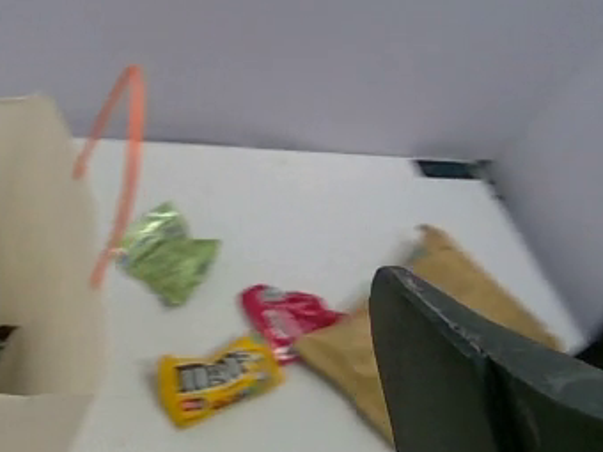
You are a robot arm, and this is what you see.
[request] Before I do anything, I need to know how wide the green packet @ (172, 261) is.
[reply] Something like 9.6 centimetres.
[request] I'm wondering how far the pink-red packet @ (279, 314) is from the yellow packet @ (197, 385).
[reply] Somewhere around 13.2 centimetres.
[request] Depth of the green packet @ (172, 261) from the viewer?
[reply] The depth is 69.1 centimetres.
